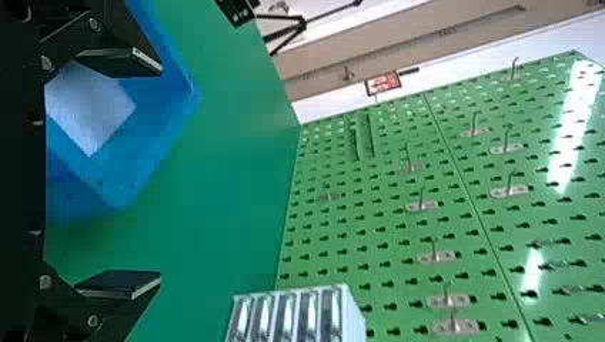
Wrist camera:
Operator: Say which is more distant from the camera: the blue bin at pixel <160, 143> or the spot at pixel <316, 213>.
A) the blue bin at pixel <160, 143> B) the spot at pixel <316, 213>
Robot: B
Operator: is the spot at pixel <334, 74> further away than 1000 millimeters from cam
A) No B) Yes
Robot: B
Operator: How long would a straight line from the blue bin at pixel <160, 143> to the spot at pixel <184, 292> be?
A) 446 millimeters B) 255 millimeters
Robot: B
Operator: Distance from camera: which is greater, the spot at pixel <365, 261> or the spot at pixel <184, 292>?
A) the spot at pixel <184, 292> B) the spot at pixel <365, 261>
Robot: B
